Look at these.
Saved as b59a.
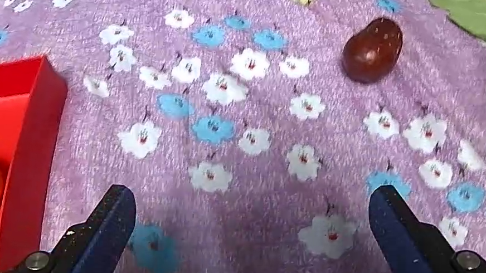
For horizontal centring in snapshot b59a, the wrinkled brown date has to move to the left.
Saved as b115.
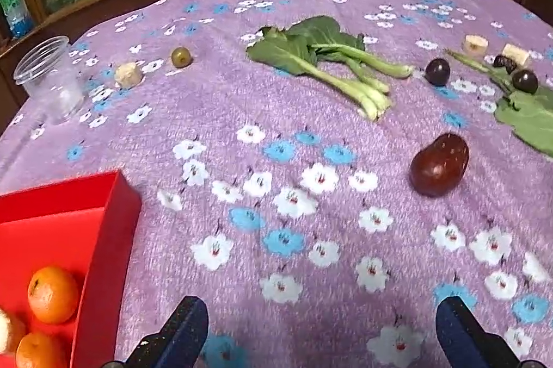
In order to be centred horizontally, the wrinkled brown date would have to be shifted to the left.
